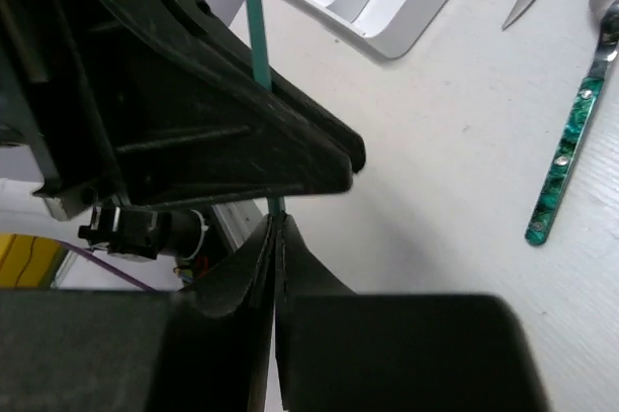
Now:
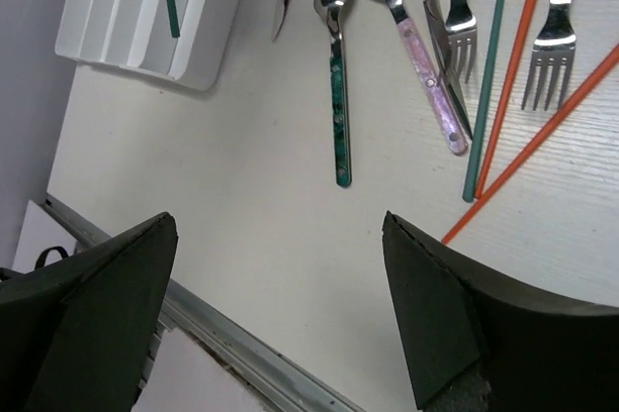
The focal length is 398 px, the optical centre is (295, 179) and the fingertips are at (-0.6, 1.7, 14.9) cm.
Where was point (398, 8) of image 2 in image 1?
out of view
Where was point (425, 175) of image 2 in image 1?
out of view
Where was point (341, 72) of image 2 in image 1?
[594, 101]
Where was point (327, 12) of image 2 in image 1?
[604, 15]
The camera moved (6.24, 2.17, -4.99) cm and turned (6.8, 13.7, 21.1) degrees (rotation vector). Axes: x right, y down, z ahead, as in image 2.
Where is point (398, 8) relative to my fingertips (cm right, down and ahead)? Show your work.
In image 1: out of view, so can't triangulate
Depth by eye ≈ 31.9 cm
Right of the camera ≈ 8.3 cm
Down from the camera ≈ -13.9 cm
From the fingertips = (right, down, depth) − fingertips = (8.3, -13.9, 31.9) − (-0.6, 1.7, 14.9) = (8.9, -15.6, 17.0) cm
Between the fingers? no
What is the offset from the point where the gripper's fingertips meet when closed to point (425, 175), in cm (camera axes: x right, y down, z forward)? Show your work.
In image 1: out of view, so can't triangulate
Depth by eye ≈ 30.1 cm
Right of the camera = (x − centre x) × depth / focal length = (425 − 295) × 30.1 / 398 = 9.8 cm
Down from the camera = (y − centre y) × depth / focal length = (175 − 179) × 30.1 / 398 = -0.3 cm
From the fingertips = (right, down, depth) − fingertips = (9.8, -0.3, 30.1) − (-0.6, 1.7, 14.9) = (10.4, -2.0, 15.2) cm
Between the fingers? no
